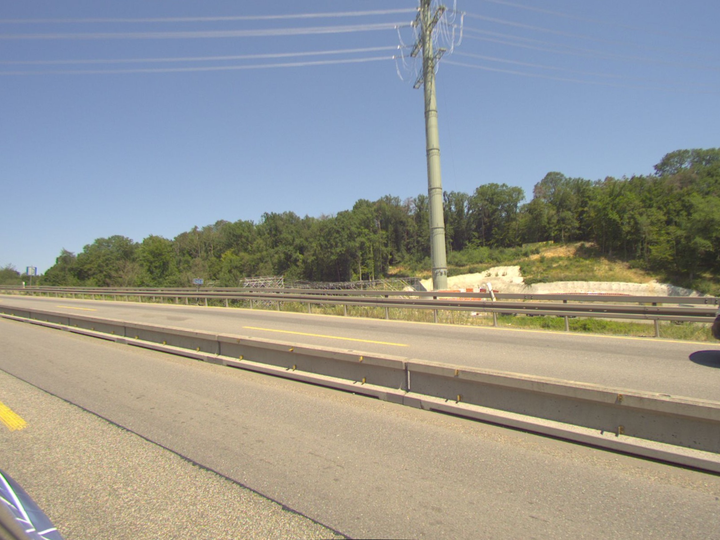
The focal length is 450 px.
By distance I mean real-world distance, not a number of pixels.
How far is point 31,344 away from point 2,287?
4841cm

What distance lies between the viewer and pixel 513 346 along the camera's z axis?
9.11 metres

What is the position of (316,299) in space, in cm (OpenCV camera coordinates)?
(-169, 109, 1742)

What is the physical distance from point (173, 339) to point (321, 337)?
347 cm

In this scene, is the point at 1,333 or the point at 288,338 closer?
the point at 288,338

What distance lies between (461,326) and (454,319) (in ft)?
8.16

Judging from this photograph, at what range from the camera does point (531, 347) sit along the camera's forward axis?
891 cm

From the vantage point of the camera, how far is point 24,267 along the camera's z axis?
4412cm

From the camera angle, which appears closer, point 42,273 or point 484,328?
point 484,328

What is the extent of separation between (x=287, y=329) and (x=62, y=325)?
6.82 meters

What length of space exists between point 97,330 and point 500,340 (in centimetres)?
996

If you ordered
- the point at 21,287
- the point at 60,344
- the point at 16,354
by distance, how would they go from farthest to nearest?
the point at 21,287, the point at 60,344, the point at 16,354

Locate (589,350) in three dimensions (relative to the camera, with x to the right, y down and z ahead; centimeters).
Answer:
(432, 148, 838)

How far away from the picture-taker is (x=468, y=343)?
378 inches

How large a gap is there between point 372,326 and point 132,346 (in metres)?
6.48

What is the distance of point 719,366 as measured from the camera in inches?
268

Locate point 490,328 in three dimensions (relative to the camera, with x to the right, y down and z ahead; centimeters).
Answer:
(354, 154, 1209)

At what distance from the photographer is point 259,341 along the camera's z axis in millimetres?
10446

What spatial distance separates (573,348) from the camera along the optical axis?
8634mm

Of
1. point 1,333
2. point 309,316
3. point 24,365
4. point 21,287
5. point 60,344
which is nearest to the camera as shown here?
point 24,365

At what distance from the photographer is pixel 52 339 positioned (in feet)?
39.0

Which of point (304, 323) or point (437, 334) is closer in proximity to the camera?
point (437, 334)

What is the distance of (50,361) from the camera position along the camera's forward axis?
8415 millimetres
